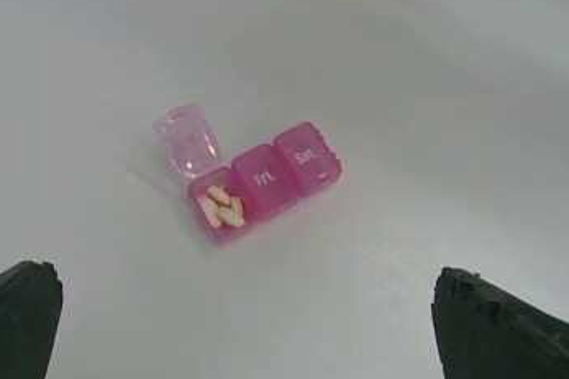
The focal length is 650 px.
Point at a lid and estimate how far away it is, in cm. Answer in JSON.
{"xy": [194, 150], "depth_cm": 36.6}
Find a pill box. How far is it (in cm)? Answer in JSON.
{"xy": [269, 178], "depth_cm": 36.9}
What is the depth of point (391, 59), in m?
0.426
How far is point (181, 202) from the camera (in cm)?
38.5
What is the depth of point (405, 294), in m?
0.369
